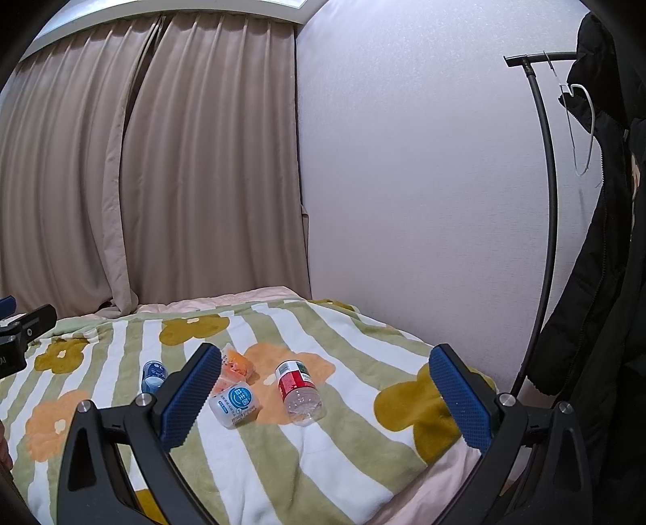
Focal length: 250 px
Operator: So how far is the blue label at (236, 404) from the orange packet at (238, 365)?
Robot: The distance is about 13.0 cm.
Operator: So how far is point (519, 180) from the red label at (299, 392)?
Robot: The distance is about 66.3 cm.
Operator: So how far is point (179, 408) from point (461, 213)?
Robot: The distance is about 71.5 cm.
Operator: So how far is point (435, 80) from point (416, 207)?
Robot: The distance is about 44.5 cm.
